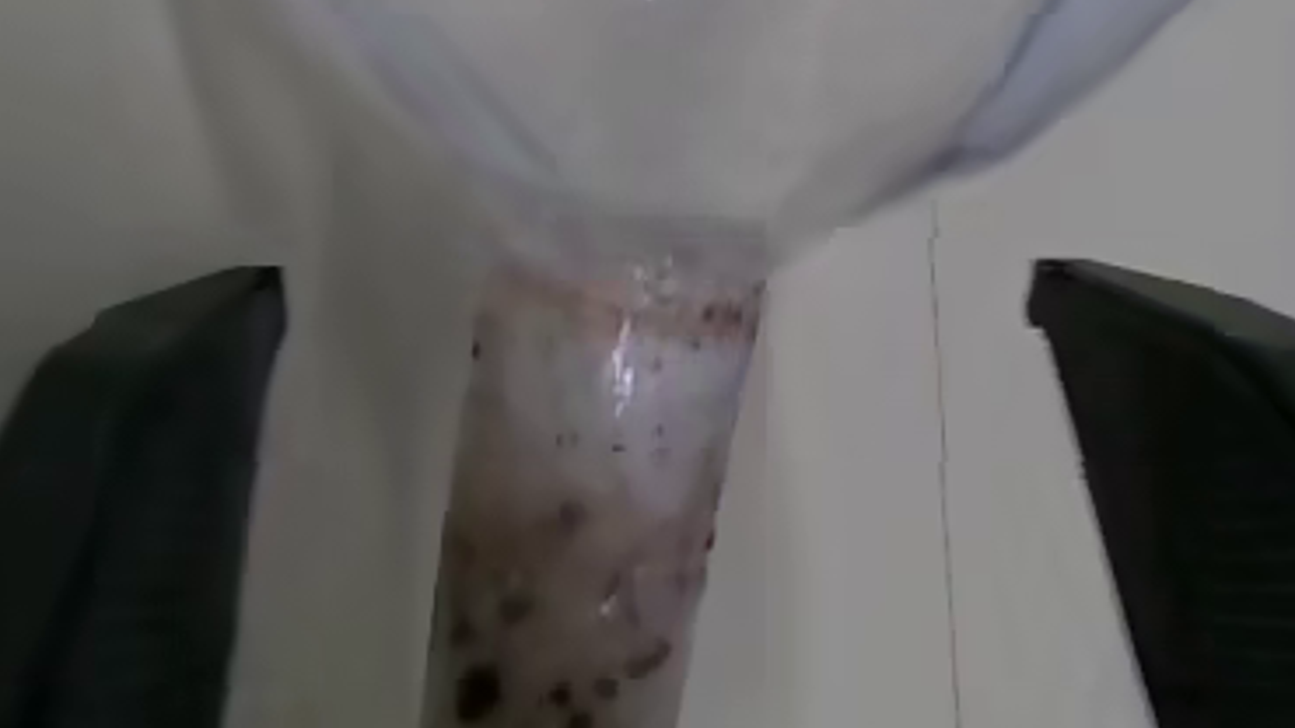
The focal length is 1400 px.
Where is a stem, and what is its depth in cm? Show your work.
Location: (579, 642)
Edge pixels: (432, 622), (688, 661)
Size in the image = sqrt((688 - 432)**2 + (661 - 622)**2) = 259 px
Real size ~ 1.8 cm
Distance = focal length * real size / size in the image = 1400 * 1.8 / 259 = 9.7 cm
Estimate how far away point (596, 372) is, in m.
0.089
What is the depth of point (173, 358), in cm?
7.7
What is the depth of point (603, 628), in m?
0.090
